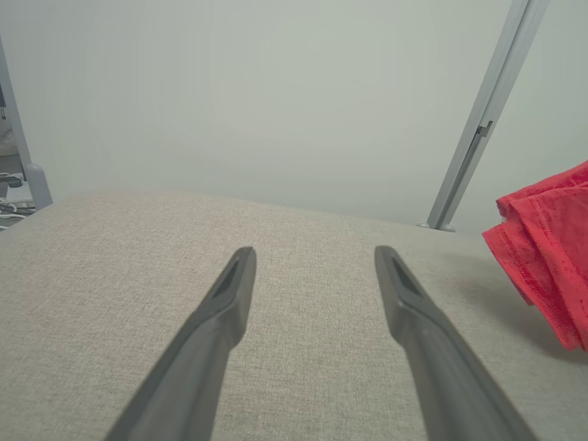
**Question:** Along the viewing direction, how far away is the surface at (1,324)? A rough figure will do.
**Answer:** It's roughly 22 cm from the lens.

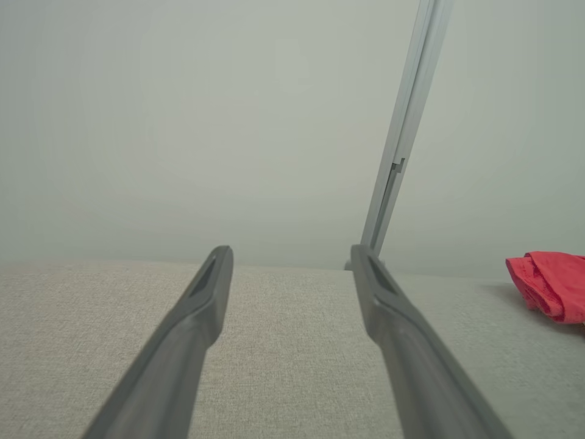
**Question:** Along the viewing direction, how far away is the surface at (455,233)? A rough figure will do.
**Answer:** It's roughly 79 cm from the lens.

